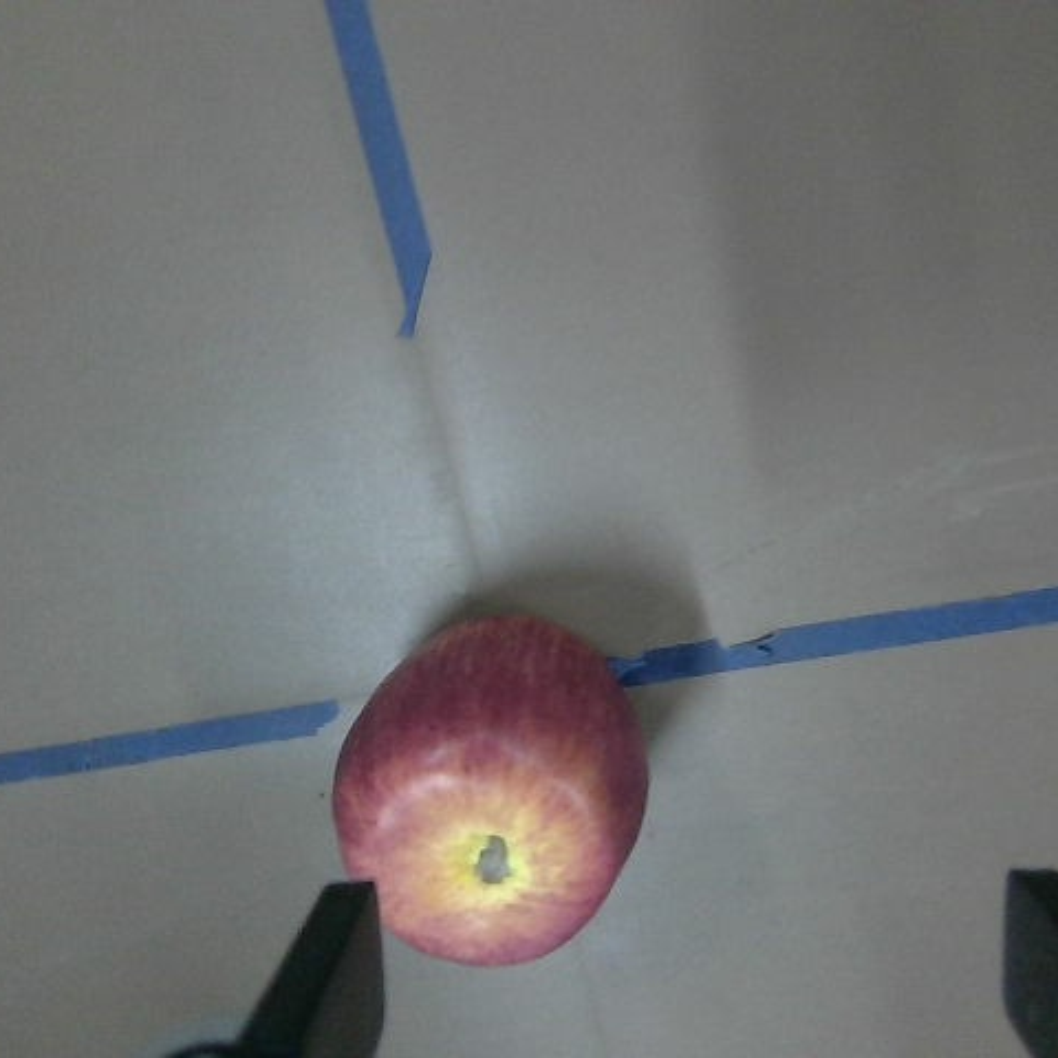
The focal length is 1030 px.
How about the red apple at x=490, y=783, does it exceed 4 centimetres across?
yes

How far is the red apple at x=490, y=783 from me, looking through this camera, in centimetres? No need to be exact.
23

